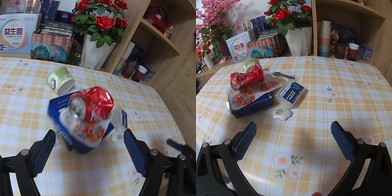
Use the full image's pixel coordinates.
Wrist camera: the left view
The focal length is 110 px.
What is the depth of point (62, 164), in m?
0.21
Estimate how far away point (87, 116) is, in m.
0.21
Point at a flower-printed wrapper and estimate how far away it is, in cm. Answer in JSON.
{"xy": [90, 132], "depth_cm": 23.7}
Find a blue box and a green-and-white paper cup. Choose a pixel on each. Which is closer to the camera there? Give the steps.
Blue box: pixel (61, 121), depth ≈ 22.0 cm
Green-and-white paper cup: pixel (61, 80), depth ≈ 30.1 cm
Compare the depths: 22.0 < 30.1
Answer: blue box
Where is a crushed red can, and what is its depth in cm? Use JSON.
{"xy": [95, 105], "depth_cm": 23.5}
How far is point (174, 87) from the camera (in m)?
0.65
